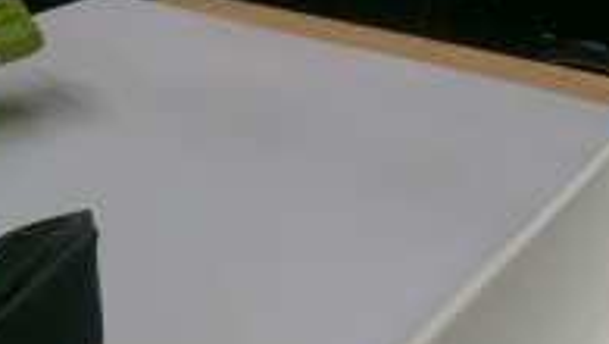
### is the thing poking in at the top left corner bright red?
no, it's yellowish green

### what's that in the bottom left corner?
it's a dark, pointed piece that looks like part of the gripper.

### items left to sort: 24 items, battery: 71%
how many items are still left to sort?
there are 24 items left to sort.

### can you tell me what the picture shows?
a mostly empty pale surface with a wood-coloured edge along the top, a white-edged object at the right, a green thing at the upper left and a dark pointed piece at the lower left.

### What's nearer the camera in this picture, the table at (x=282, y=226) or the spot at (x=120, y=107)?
the table at (x=282, y=226)

